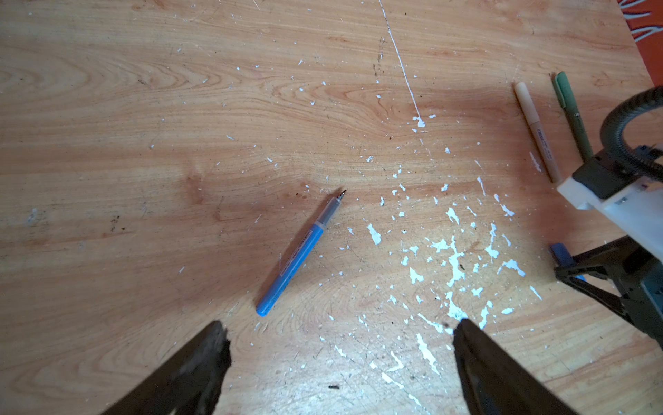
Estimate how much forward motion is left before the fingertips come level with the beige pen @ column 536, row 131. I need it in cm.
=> around 25.5cm
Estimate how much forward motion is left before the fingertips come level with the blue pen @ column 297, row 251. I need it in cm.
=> around 9.7cm
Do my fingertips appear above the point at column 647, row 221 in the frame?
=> no
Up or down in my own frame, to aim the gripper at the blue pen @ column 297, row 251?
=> down
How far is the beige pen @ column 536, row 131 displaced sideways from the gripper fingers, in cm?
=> right: 27.4cm
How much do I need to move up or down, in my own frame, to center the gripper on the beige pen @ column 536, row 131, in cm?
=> up: 2.3cm
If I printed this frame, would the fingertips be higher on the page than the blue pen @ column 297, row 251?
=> no
